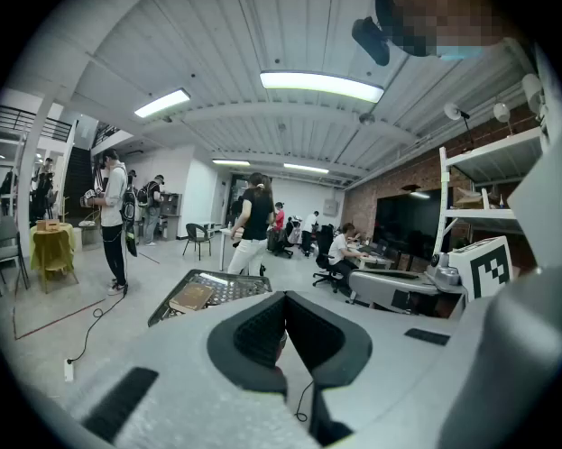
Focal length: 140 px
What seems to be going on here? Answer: People are standing and working at desks in a shared workspace while a gripper is held open in the foreground.
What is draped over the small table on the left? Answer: a yellow-green cloth
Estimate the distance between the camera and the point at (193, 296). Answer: about 1.9 feet
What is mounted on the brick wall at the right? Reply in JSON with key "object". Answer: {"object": "large black screen"}
